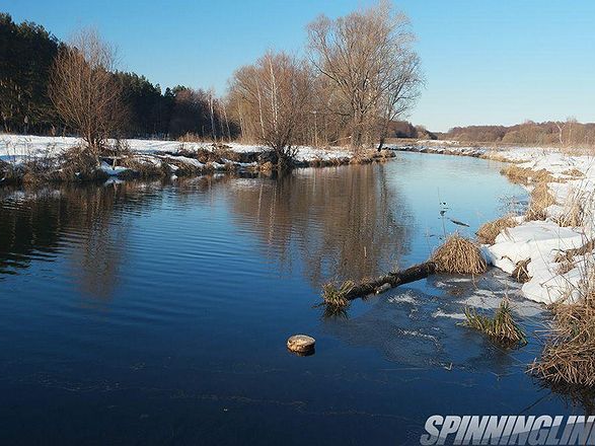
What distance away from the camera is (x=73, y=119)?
28.3 meters

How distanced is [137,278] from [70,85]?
73.2 ft

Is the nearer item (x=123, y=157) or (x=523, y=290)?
(x=523, y=290)

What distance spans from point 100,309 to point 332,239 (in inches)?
290

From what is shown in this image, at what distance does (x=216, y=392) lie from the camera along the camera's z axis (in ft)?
18.5

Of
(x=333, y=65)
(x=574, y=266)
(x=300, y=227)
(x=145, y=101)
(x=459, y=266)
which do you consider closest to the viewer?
(x=574, y=266)

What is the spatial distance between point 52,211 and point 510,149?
71.1m

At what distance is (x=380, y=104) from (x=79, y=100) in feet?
109

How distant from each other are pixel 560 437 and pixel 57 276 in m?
8.81

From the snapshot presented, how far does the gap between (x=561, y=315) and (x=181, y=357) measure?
16.6 feet

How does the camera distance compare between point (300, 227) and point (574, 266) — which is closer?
point (574, 266)

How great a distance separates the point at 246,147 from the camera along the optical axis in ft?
146

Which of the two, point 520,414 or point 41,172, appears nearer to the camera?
point 520,414

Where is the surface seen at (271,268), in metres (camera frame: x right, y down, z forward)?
(-0.58, 1.00, 10.89)

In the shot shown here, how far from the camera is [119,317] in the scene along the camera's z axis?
7667 mm

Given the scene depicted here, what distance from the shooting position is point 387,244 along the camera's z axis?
1363 centimetres

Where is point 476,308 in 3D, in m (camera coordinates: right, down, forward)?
(3.27, 1.56, 8.88)

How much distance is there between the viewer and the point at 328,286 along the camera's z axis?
8.82 meters

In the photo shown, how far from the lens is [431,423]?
17.3 feet

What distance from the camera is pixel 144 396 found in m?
5.47

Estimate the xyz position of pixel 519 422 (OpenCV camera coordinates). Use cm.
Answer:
(247, 221, 541)

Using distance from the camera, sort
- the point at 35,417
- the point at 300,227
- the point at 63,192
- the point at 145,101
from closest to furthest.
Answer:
the point at 35,417
the point at 300,227
the point at 63,192
the point at 145,101

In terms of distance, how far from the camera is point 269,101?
37.5m
